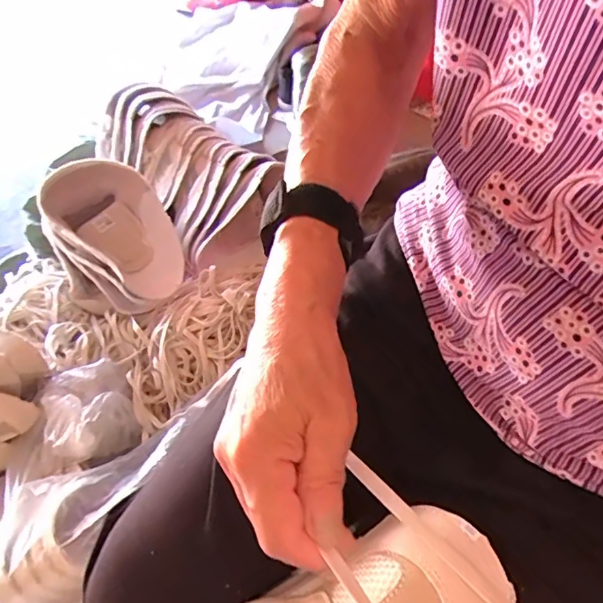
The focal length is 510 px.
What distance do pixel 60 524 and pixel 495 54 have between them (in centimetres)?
51.0

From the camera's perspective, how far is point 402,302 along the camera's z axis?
13.87 inches

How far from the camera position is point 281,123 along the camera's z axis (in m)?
1.028

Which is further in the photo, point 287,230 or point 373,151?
point 373,151

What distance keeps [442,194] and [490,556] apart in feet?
0.696

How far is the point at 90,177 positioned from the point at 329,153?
1.814ft

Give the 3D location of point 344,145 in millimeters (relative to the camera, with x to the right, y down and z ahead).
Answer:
(25, -89, 292)

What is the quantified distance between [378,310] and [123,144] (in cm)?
66.9

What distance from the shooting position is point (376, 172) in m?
0.321

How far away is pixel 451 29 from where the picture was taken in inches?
9.58

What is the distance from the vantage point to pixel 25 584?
470mm

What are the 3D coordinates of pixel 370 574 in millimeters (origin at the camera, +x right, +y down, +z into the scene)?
(36, 142, 265)

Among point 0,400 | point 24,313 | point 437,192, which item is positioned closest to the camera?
point 437,192

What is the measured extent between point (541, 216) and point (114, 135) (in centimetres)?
78.1

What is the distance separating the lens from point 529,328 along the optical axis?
0.261 metres

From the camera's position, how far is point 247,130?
39.51 inches

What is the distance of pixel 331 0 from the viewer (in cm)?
104.2

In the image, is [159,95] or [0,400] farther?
[159,95]

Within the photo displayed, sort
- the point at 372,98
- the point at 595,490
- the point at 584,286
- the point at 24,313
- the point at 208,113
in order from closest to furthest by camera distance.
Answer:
1. the point at 584,286
2. the point at 595,490
3. the point at 372,98
4. the point at 24,313
5. the point at 208,113

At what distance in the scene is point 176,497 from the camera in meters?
0.316

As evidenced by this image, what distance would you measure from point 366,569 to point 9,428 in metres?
0.552

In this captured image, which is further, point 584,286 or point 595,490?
point 595,490

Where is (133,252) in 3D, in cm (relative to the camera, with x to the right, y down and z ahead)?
(-23.3, -6.7, 70.4)
